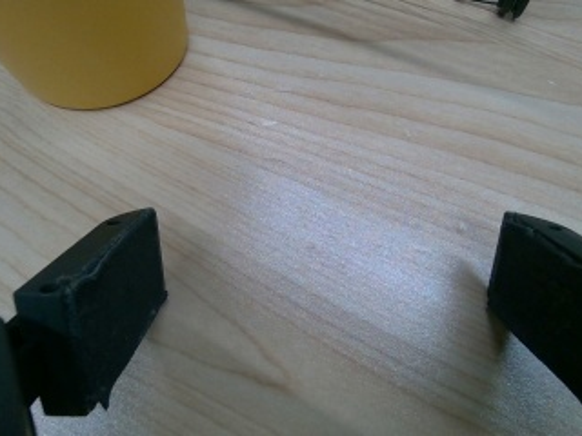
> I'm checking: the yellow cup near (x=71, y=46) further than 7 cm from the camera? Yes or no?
yes
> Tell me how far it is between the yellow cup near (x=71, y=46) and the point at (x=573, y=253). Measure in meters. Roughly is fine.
0.13 m
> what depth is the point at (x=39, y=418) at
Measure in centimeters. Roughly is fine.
8 cm
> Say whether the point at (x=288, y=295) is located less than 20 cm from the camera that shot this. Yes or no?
yes
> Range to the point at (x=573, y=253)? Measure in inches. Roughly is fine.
3 in
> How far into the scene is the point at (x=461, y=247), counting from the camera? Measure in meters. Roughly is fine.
0.11 m
